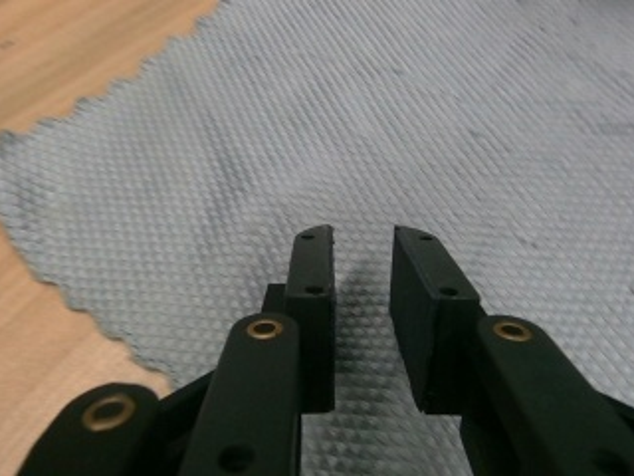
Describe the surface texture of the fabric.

A raised, diamond-like woven grid

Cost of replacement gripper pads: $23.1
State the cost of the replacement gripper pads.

The replacement gripper pads cost $23.1.

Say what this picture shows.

A black two-fingered gripper is held over a textured gray-blue cloth lying on a wooden surface.

Give me the depth of point (70, 258). I need it in inches. No need to be exact.

5 inches

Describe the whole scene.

A gray-blue textured cloth with a zigzag edge is spread over a light brown wooden surface and fills most of the view. Two black gripper fingers with brass-colored rings at their joints reach in from the bottom, with a gap between them.

